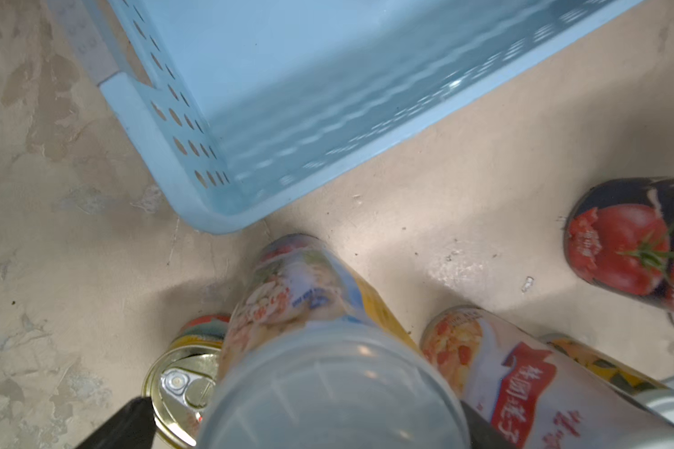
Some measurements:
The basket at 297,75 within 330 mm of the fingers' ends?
Yes.
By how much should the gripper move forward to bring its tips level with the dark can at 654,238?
89 mm.
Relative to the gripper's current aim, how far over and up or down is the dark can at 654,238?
197 mm right and 14 mm up.
